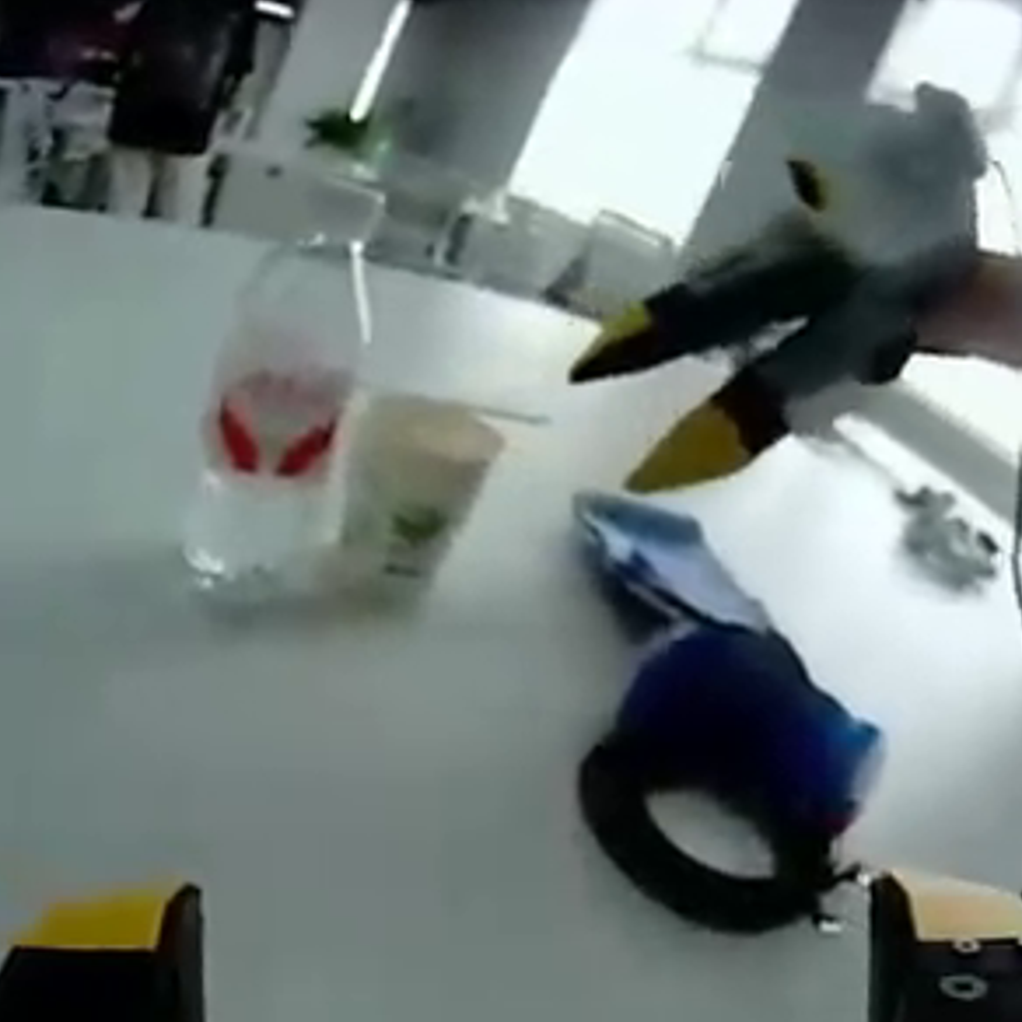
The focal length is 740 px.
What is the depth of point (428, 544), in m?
0.341
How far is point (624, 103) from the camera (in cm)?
347.3
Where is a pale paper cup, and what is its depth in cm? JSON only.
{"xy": [421, 456], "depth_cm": 31.1}
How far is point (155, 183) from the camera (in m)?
2.247
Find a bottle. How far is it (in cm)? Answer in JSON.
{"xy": [288, 362], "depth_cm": 25.3}
